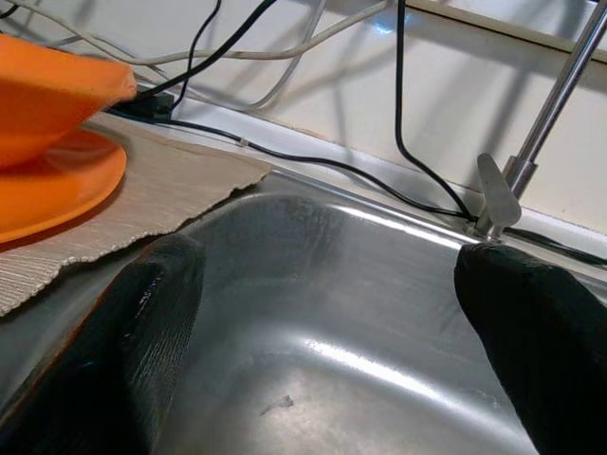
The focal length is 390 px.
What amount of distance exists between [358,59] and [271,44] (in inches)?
4.21

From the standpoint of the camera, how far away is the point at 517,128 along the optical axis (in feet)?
1.409

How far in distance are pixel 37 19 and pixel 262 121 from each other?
0.332 meters

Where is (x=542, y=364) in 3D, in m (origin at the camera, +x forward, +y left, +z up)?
(0.069, -0.044, -0.026)

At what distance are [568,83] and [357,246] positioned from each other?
0.250m

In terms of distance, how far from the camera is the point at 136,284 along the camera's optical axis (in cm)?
6.9

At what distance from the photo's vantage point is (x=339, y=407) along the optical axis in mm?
379

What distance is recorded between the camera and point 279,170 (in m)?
0.409

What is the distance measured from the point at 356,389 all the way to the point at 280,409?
0.092 m

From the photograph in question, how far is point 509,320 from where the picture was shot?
7.8 centimetres

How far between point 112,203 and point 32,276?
0.083 meters

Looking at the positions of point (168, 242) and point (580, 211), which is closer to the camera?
point (168, 242)

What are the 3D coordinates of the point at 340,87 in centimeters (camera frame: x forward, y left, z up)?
(45.7, -4.5, 16.4)

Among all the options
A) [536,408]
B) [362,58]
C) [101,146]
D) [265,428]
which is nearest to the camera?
[536,408]

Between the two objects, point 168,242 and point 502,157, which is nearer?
point 168,242

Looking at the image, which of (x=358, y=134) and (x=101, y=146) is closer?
(x=101, y=146)

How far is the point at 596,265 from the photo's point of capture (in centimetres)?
43.3

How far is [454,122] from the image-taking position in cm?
44.2

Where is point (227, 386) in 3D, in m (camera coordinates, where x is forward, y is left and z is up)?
(0.349, 0.071, -0.152)

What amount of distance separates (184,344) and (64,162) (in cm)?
19.4

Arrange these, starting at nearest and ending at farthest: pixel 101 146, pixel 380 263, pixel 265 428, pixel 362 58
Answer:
pixel 101 146 → pixel 265 428 → pixel 380 263 → pixel 362 58

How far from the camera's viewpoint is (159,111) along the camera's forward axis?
1.472 feet

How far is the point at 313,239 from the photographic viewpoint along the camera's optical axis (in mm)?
383
